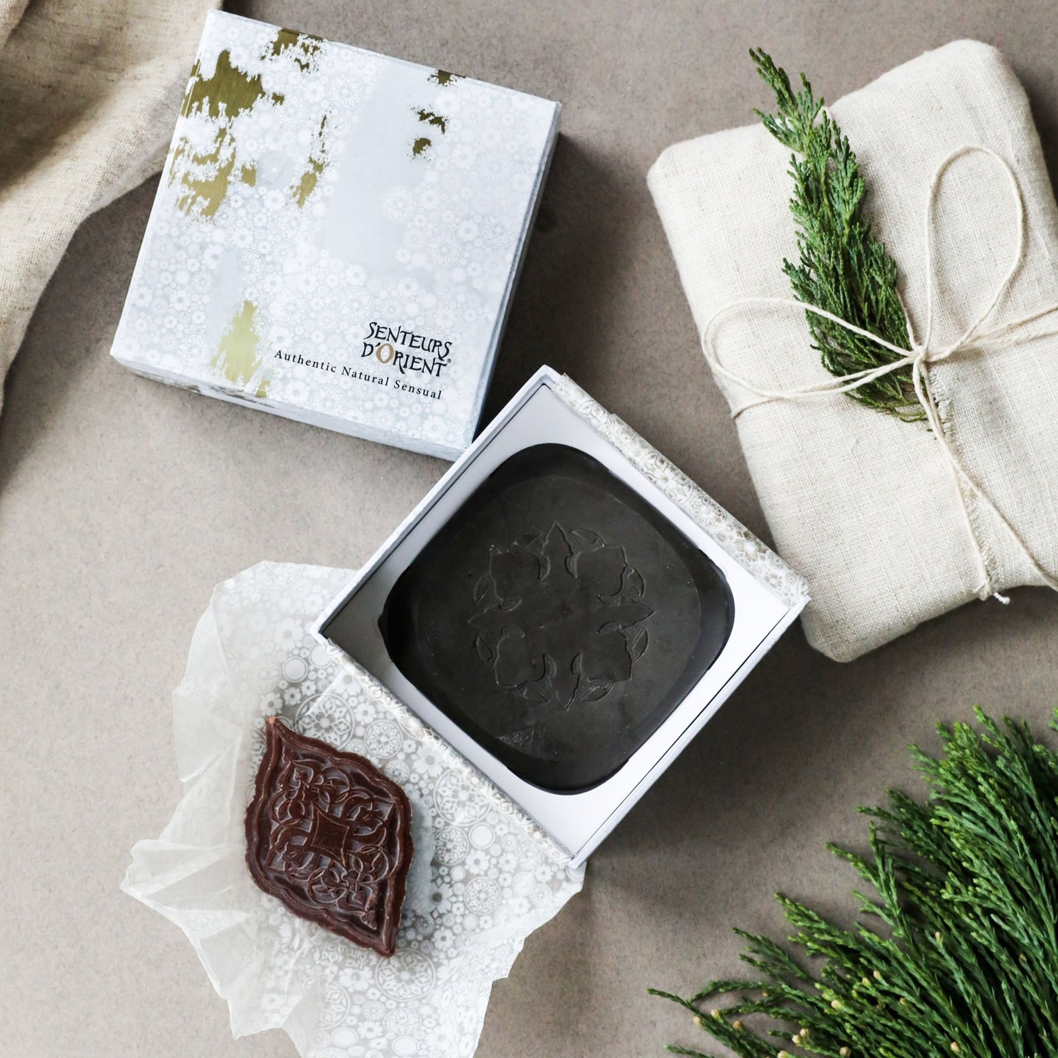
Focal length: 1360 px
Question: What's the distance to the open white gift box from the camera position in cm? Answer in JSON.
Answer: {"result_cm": 37.9}

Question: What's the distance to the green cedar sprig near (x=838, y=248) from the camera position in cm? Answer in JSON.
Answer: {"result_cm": 37.9}

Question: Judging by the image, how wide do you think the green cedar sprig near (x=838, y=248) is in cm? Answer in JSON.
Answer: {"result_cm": 2.6}

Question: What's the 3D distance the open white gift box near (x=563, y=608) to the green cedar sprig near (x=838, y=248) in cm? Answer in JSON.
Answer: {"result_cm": 12.6}

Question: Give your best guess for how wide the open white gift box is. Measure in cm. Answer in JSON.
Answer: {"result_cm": 10.1}

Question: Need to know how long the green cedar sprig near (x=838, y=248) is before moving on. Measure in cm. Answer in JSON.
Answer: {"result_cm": 10.9}

